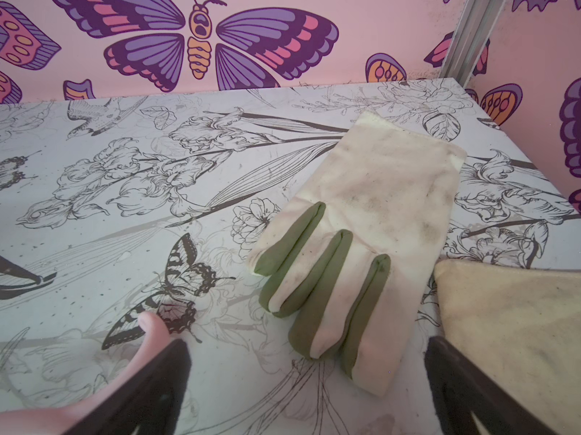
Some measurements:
Q: How much depth separates the spot at 114,355 from the spot at 547,82?
A: Roughly 82 mm farther from the camera.
Q: When you look at this photo, can you tell me which of the two, the spot at 137,407 or the spot at 482,244, is positioned farther away from the camera that took it?
A: The spot at 482,244 is farther.
Q: In this image, which is closer: the spot at 65,94 or the spot at 478,329?
A: The spot at 478,329, it seems.
Q: I want to know how far the spot at 280,233 is from the camera.
A: Around 208 mm.
Q: Length of the straight line joining the spot at 478,329 and the spot at 65,94?
A: Around 601 mm, point to point.
